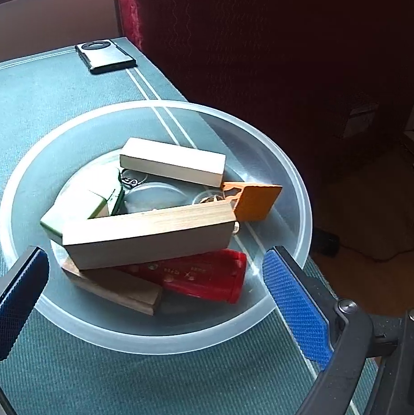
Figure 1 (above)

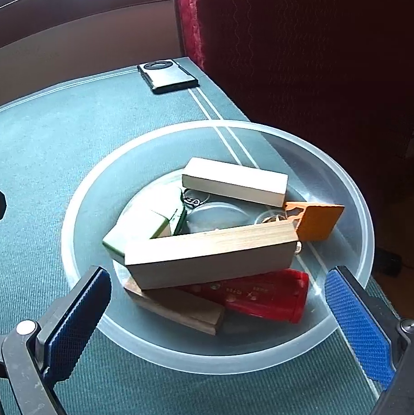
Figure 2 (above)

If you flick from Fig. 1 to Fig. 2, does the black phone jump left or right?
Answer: right
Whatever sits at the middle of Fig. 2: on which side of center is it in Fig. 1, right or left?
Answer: left
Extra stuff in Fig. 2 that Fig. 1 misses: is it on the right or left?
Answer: left
